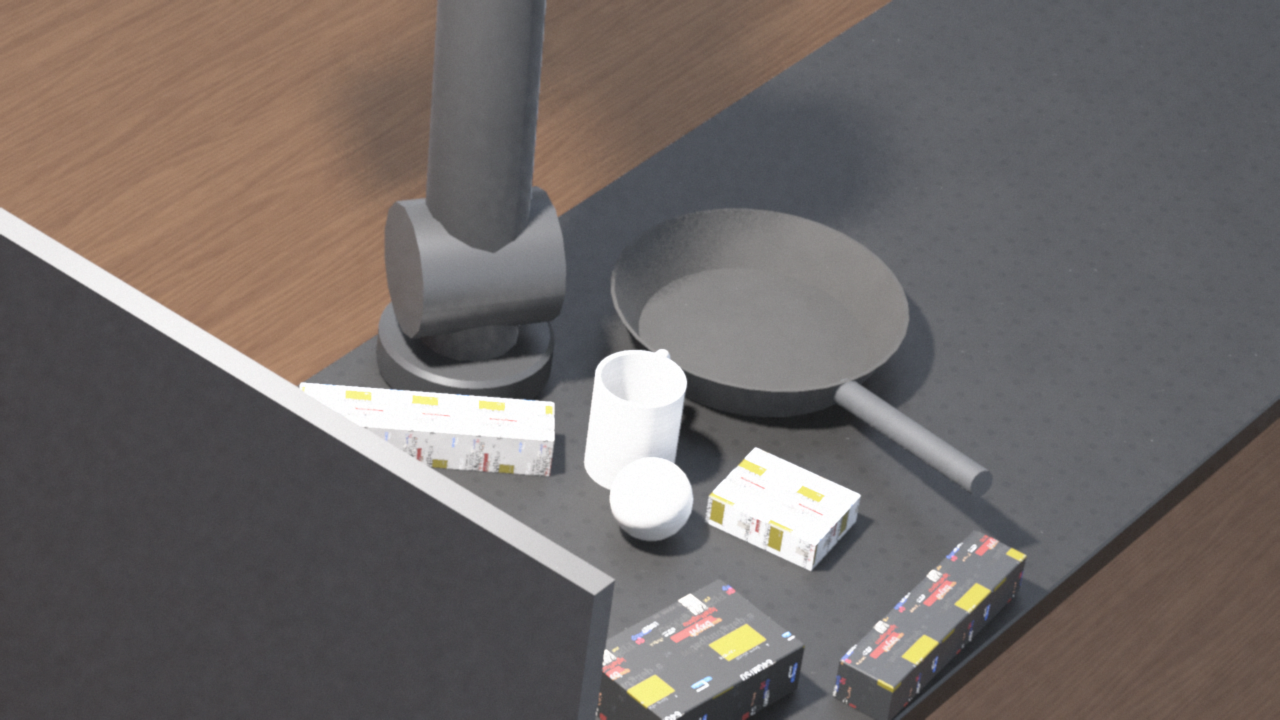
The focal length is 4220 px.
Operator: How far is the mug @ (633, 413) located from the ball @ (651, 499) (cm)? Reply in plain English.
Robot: The direct distance between the mug @ (633, 413) and the ball @ (651, 499) works out to 7 cm.
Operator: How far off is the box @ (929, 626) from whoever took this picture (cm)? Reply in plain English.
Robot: The distance between the camera and the box @ (929, 626) comes out to 308 cm.
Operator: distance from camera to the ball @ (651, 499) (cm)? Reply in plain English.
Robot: Seen from the camera, the ball @ (651, 499) lies at a depth of 314 cm.
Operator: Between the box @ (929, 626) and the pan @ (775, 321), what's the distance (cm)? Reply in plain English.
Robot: Going straight from the box @ (929, 626) to the pan @ (775, 321) covers 41 cm.
